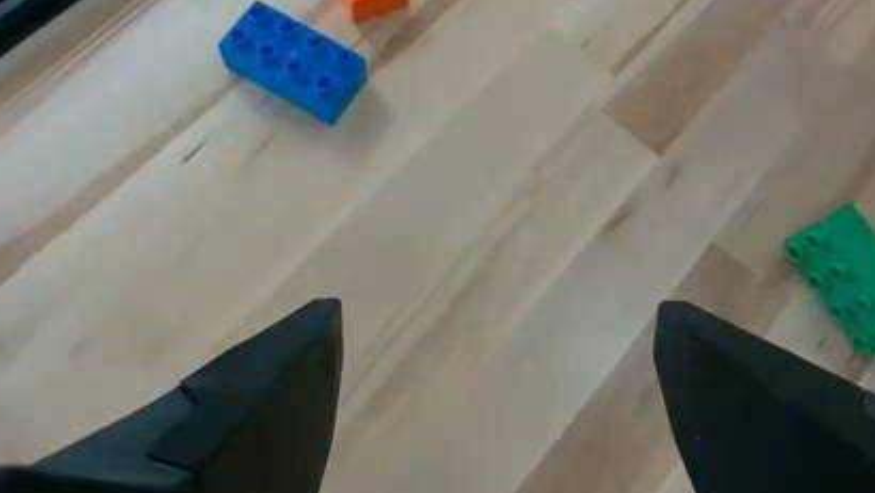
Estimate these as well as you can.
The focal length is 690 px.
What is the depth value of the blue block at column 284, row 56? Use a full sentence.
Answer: The camera depth at the blue block at column 284, row 56 is 32.6 cm.
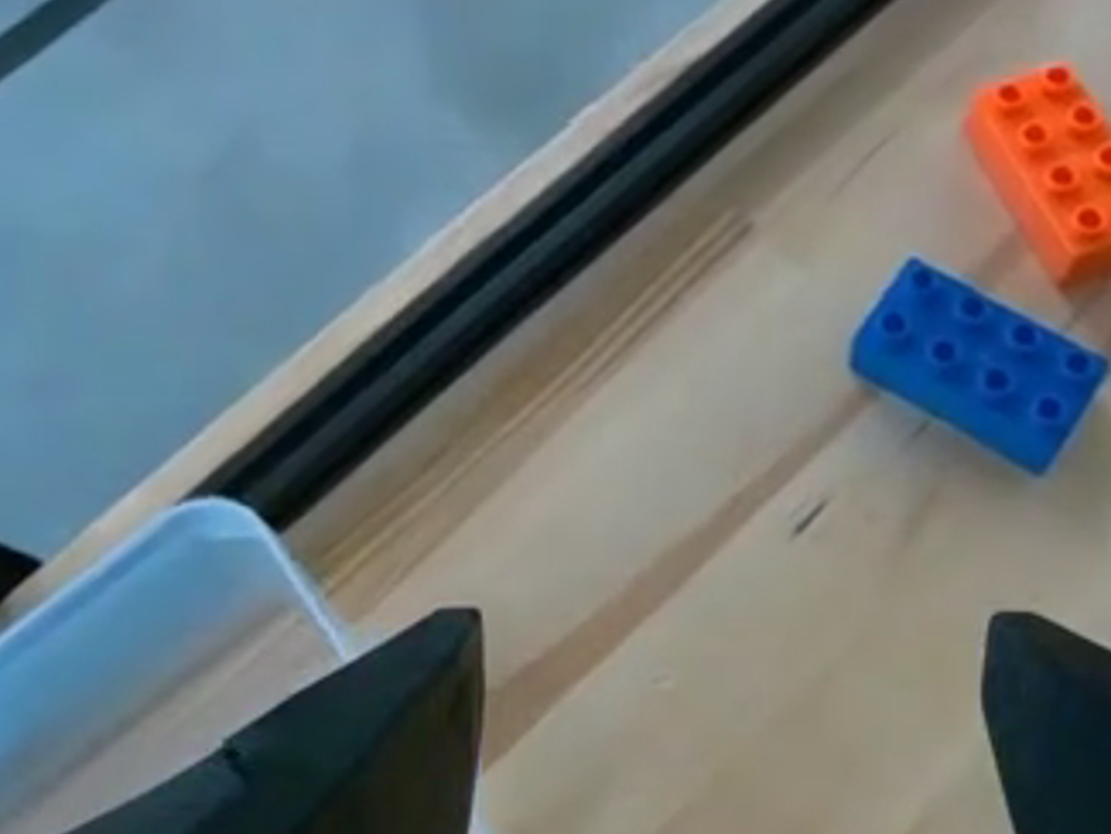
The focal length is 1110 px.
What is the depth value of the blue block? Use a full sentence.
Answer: The camera depth at the blue block is 30.5 cm.
